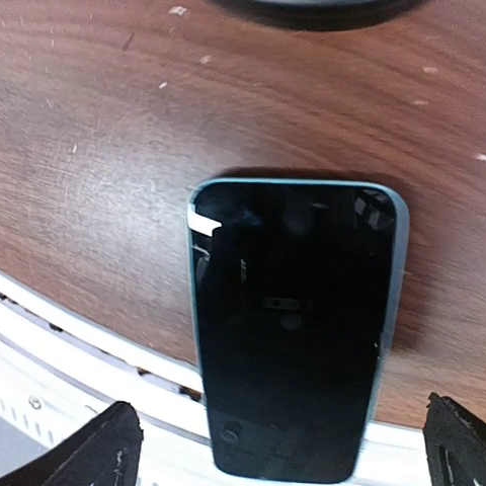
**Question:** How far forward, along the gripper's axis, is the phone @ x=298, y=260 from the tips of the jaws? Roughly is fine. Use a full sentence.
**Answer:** The remaining forward travel before the fingers are even with the phone @ x=298, y=260 is 4 cm.

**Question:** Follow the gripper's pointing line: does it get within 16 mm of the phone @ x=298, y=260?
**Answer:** nope

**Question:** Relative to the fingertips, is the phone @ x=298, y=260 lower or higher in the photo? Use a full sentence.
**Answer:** The phone @ x=298, y=260 is higher in the photo.

